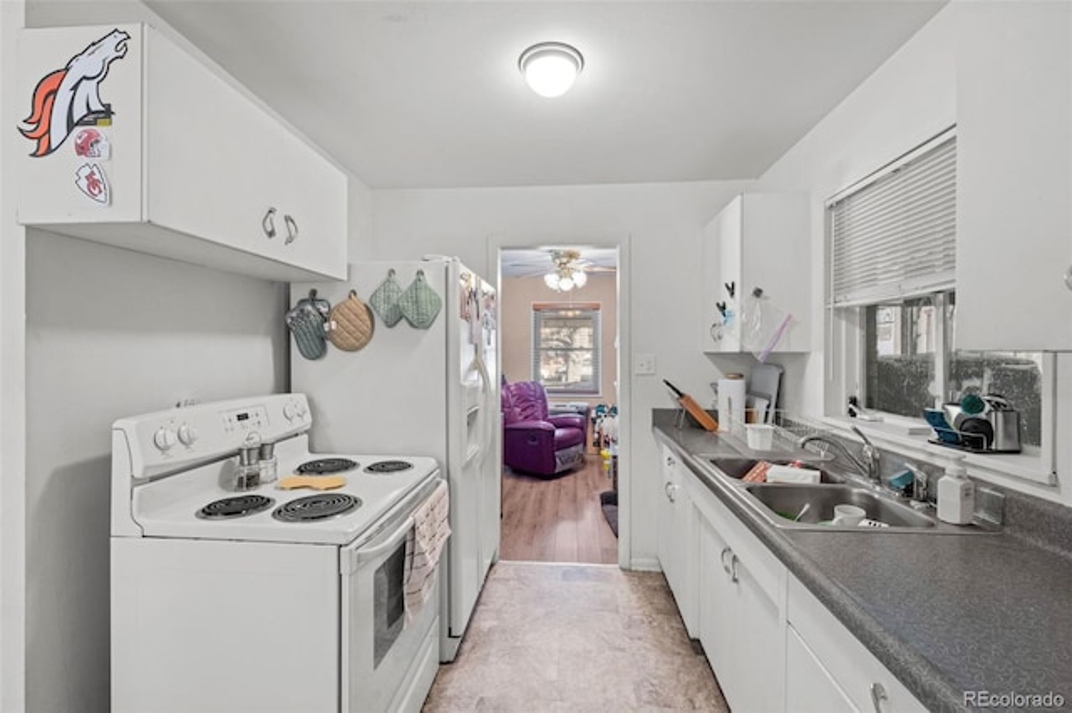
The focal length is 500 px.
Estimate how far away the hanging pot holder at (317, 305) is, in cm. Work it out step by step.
Endpoints: (303, 298), (327, 320)
Real size ≈ 14.0 cm
Size in the image = √((327 − 303)² + (320 − 298)²) = 33 px
Depth = focal length × real size ÷ size in the image = 500 × 14.0 ÷ 33 = 212.1 cm
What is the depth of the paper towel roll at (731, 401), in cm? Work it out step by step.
Endpoints: (731, 377), (731, 433)
Real size ≈ 30.0 cm
Size in the image = 433 − 377 = 56 px
Depth = focal length × real size ÷ size in the image = 500 × 30.0 ÷ 56 = 267.9 cm
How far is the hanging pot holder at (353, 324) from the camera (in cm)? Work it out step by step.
Endpoints: (351, 289), (351, 352)
Real size ≈ 26.3 cm
Size in the image = 352 − 289 = 63 px
Depth = focal length × real size ÷ size in the image = 500 × 26.3 ÷ 63 = 208.7 cm
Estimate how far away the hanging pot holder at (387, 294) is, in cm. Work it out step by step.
Endpoints: (390, 268), (389, 328)
Real size ≈ 24.5 cm
Size in the image = √((390 − 389)² + (328 − 268)²) = 60 px
Depth = focal length × real size ÷ size in the image = 500 × 24.5 ÷ 60 = 204.2 cm
